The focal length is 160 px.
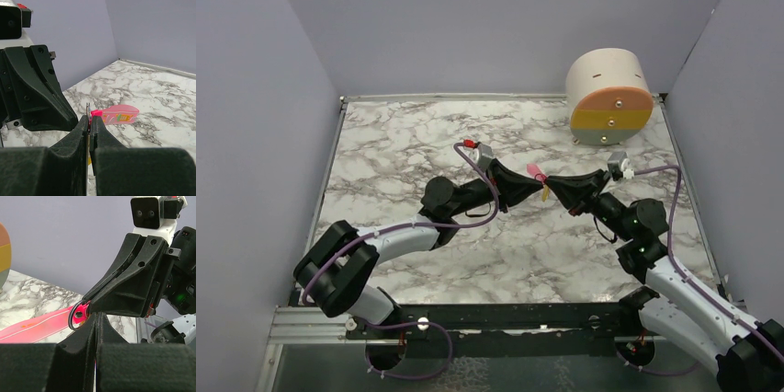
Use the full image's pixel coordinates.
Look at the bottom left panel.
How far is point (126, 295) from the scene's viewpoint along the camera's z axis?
178 mm

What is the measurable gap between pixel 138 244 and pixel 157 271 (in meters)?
0.043

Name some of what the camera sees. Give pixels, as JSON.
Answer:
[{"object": "elongated pink key", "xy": [34, 326]}, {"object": "keyring", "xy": [74, 314]}]

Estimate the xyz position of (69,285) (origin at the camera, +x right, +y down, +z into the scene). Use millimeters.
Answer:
(-133, -39, 753)

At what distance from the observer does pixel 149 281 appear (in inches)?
7.39

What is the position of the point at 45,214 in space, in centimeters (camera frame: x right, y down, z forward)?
(-20.4, -30.6, 62.9)

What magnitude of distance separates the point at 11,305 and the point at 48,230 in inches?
12.87

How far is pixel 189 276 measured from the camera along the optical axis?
0.257 meters

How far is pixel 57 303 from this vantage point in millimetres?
611

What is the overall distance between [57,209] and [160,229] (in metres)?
0.528

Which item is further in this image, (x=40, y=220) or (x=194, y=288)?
(x=40, y=220)

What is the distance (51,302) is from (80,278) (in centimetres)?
18.4

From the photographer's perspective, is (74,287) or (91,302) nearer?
(91,302)

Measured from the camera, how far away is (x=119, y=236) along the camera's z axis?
0.621 meters

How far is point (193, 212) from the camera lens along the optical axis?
1.782 feet

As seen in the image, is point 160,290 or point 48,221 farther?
point 48,221

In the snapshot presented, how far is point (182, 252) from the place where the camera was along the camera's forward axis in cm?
24.2

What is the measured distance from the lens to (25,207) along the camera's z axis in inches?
24.72
